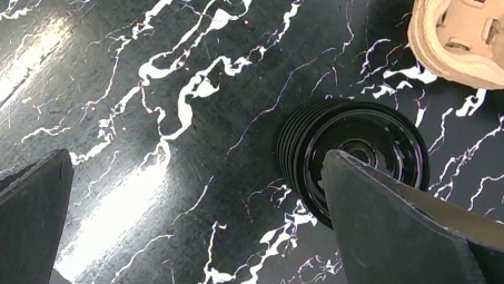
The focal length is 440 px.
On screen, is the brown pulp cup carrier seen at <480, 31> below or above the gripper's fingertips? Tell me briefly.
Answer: In the image, the brown pulp cup carrier seen at <480, 31> is above the gripper's fingertips.
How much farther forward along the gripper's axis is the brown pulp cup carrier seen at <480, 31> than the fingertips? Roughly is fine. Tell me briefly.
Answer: About 20 cm along the axis.
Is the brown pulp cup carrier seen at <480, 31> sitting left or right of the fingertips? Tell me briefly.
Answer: Right.
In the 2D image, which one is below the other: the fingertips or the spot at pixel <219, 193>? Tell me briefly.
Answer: In the 2D image, the spot at pixel <219, 193> is below the fingertips.
